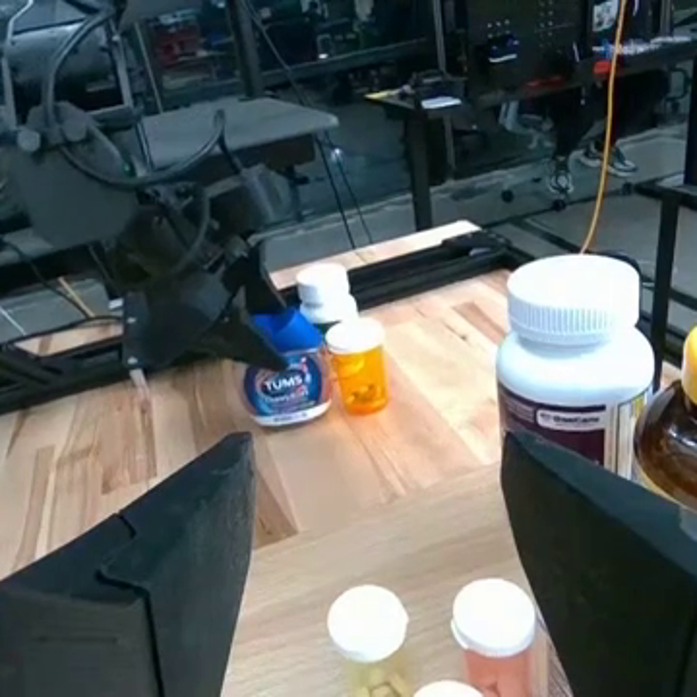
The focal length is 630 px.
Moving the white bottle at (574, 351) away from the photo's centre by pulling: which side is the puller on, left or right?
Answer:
Right
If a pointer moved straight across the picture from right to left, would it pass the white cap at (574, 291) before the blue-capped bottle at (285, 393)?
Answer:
Yes
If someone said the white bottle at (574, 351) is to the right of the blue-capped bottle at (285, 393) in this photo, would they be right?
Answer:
Yes
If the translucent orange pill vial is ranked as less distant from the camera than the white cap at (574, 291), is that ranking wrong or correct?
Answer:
Wrong
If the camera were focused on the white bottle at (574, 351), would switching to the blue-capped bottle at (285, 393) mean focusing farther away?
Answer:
Yes
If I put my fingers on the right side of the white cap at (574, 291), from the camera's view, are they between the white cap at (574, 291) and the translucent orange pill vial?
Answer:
No
